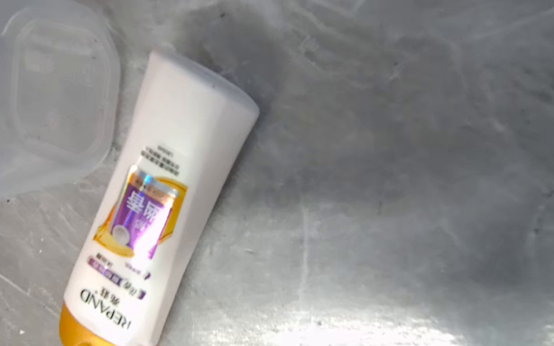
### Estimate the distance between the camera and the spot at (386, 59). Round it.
0.13 m.

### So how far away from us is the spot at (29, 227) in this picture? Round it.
0.18 m.

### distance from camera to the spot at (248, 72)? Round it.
0.14 m.

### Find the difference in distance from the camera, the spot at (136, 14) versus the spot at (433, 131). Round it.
0.02 m.

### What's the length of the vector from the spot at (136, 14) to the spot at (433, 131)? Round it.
0.11 m.

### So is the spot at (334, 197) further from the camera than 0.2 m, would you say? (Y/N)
N.

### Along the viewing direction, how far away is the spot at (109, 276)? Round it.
0.14 m.

